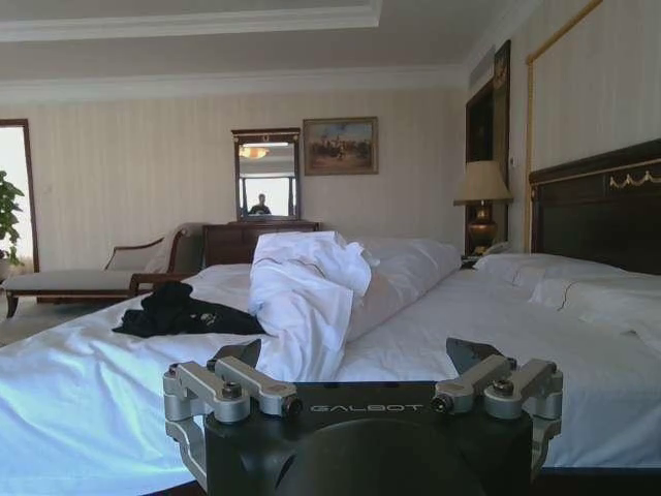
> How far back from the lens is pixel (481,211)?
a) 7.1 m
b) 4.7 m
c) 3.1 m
c
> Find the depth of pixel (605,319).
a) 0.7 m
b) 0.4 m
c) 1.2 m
c
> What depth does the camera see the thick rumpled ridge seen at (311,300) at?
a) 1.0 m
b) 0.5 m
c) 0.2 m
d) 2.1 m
a
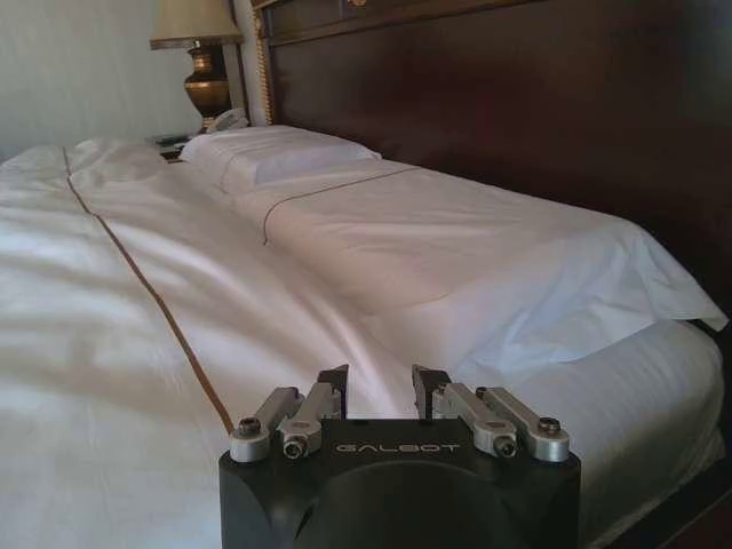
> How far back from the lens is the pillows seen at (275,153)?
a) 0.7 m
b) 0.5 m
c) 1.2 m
c
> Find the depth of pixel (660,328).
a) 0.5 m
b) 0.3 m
a
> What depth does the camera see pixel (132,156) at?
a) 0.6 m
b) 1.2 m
b
